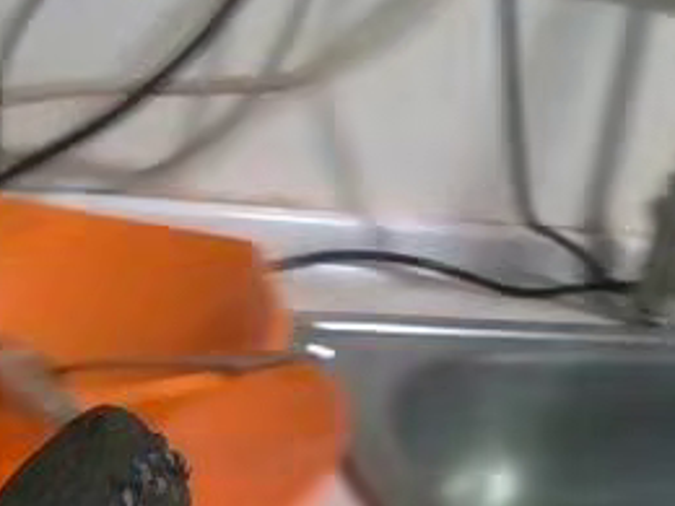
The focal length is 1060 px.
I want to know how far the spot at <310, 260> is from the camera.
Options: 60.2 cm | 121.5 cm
60.2 cm
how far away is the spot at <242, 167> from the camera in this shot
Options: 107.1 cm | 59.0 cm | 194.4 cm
59.0 cm
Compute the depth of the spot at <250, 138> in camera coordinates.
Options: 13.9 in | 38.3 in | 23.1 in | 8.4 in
23.1 in
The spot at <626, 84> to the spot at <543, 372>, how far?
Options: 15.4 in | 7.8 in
7.8 in
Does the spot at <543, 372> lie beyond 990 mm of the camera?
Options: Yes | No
No
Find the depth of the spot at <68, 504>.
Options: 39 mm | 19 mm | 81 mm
81 mm
